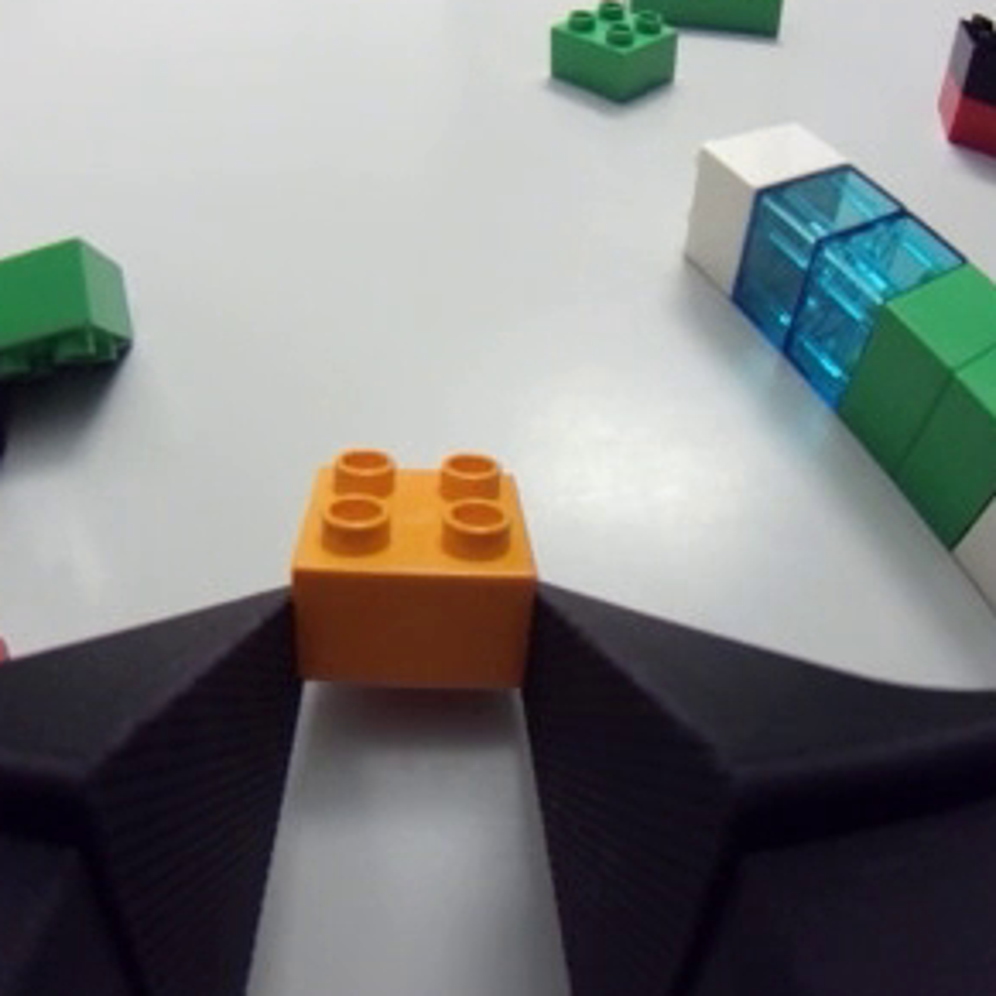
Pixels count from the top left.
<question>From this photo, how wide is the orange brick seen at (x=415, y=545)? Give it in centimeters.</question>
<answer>About 3 cm</answer>
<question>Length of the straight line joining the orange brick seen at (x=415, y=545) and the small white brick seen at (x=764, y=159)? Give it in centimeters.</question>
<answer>About 12 cm</answer>
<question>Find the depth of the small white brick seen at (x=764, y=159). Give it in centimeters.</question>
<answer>About 15 cm</answer>
